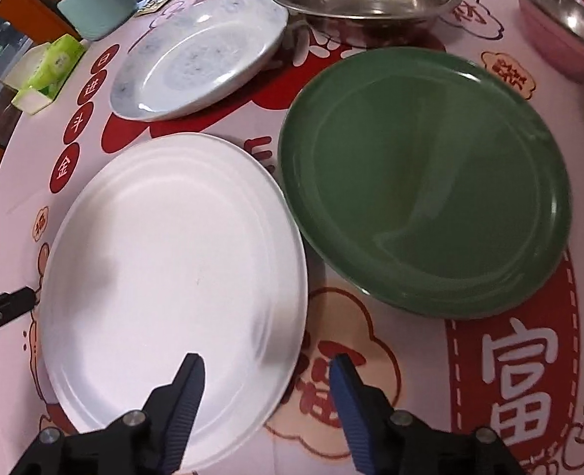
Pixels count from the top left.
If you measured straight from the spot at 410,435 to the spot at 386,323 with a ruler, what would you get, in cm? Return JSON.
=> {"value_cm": 8.2}
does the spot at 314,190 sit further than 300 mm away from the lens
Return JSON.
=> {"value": false}
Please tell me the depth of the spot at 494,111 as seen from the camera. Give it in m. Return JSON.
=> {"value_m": 0.149}
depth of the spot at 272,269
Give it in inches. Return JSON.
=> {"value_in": 6.1}
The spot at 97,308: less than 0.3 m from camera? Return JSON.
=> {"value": true}
